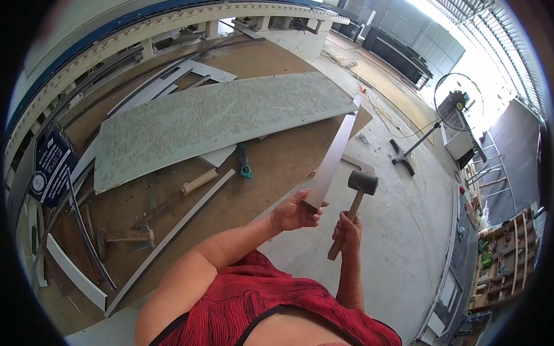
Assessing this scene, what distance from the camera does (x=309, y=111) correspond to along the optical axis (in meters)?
0.731

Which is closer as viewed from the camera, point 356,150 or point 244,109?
point 244,109

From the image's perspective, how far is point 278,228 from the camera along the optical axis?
1.342 feet

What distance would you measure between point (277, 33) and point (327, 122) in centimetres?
134.2

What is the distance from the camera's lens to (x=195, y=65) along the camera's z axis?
0.778 meters

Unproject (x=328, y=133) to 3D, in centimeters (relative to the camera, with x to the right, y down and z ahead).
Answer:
(22.9, -17.3, 76.4)

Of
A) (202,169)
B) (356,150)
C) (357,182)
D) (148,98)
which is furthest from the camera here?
(356,150)

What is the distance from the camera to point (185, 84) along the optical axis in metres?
0.700

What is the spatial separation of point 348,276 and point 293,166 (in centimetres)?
41.9

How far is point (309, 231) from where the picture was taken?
113.7cm

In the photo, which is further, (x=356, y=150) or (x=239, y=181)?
(x=356, y=150)

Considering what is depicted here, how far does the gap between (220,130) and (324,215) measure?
94.3 centimetres

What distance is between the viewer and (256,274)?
0.377 m

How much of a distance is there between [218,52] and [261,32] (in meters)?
0.721

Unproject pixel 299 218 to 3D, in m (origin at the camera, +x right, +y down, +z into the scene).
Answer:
(0.056, 0.112, 0.432)

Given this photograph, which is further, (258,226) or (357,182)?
(357,182)

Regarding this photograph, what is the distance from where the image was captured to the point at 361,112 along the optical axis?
929 millimetres

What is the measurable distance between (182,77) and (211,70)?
6.33 inches

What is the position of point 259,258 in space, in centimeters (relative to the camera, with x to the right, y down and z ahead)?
(-6.0, 29.1, 55.8)

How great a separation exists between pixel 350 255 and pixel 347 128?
497 mm

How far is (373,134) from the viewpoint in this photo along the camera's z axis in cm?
184.4

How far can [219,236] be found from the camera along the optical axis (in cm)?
33.6

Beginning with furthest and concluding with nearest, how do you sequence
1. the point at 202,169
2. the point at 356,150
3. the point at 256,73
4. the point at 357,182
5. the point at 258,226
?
the point at 356,150, the point at 256,73, the point at 202,169, the point at 357,182, the point at 258,226
